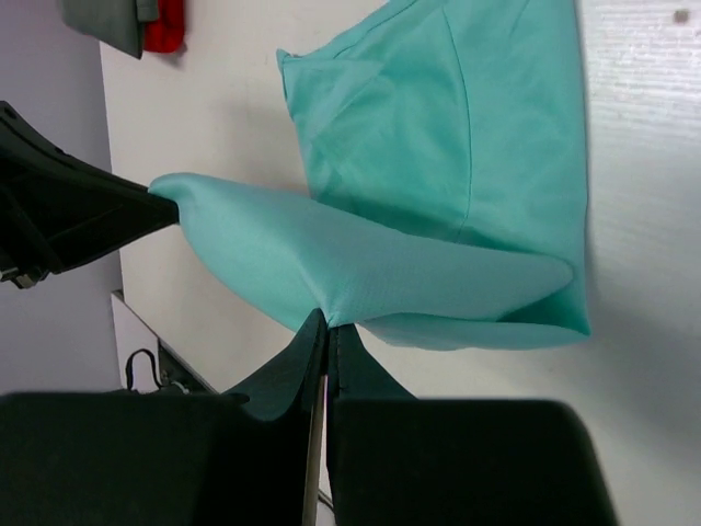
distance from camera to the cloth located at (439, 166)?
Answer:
Looks like 29.0 cm.
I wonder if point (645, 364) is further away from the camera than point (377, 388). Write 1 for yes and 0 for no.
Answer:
1
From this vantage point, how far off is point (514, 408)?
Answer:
3.3 cm, roughly.
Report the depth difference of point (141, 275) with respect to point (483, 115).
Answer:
Roughly 45.4 cm farther from the camera.
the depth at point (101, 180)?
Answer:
Close to 27.3 cm.
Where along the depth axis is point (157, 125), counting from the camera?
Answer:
Maybe 56.1 cm.
